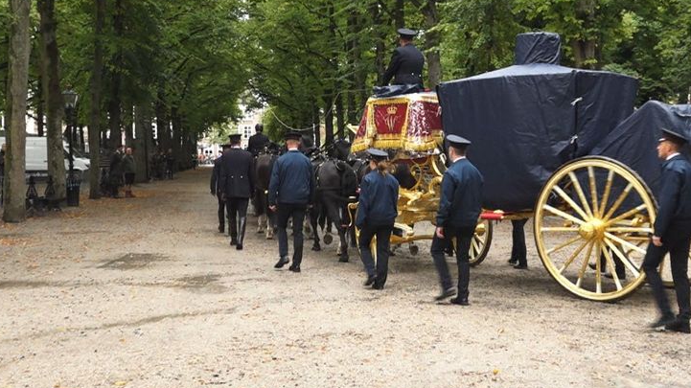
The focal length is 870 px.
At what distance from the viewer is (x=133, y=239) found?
675 inches

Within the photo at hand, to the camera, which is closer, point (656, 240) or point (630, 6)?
point (656, 240)

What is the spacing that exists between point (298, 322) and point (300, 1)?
26608mm

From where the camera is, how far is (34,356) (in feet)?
24.1

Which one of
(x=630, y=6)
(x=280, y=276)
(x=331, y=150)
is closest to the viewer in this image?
(x=280, y=276)

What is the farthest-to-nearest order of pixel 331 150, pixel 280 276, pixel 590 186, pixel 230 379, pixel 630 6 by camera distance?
pixel 630 6 → pixel 331 150 → pixel 280 276 → pixel 590 186 → pixel 230 379

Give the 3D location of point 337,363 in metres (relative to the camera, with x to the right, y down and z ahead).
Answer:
(-0.06, 1.34, 6.84)

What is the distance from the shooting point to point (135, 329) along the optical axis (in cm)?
837

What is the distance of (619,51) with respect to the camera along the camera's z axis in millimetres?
36446

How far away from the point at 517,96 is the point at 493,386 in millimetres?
4864

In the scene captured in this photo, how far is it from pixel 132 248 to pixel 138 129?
25187 millimetres

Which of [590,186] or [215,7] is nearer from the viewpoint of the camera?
[590,186]

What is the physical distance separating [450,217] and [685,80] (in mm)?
32491

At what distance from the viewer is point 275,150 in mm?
18453

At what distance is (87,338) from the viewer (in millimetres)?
7994

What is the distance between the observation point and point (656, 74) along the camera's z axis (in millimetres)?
38996

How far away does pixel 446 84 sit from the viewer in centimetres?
1084

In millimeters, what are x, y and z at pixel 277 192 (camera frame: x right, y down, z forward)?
(-977, -28, 12575)

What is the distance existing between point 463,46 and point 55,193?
12334 mm

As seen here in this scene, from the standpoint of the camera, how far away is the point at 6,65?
39.0 m

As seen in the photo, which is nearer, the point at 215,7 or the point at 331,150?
the point at 331,150

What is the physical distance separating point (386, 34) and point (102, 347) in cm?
2281

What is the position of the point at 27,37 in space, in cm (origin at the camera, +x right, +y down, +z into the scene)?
(-726, -357, 2024)
